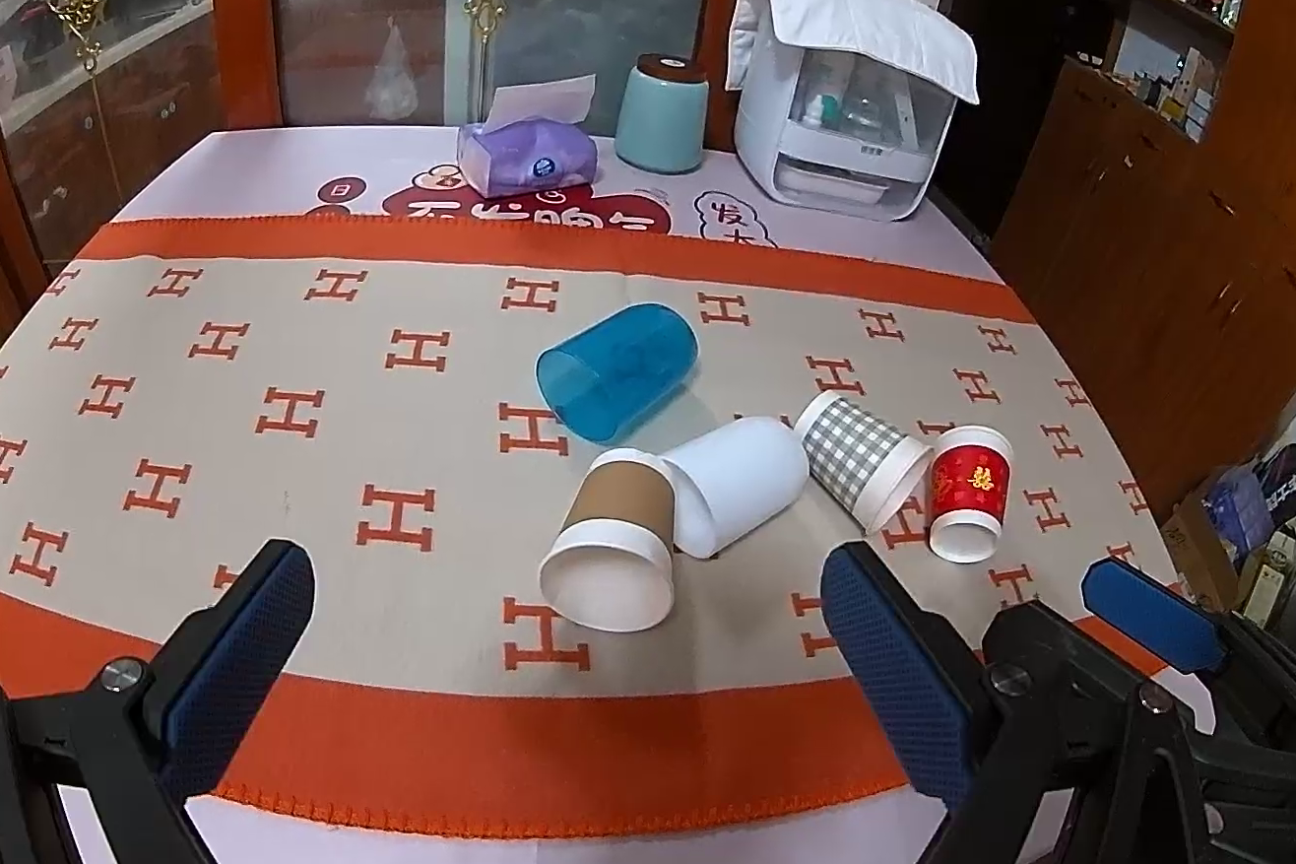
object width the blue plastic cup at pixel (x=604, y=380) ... 2.8 in
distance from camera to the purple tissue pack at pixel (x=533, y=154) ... 24.6 in
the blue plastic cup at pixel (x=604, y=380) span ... 4.5 in
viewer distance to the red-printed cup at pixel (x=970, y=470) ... 13.4 in
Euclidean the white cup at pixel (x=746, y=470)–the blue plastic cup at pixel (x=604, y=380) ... 4.1 in
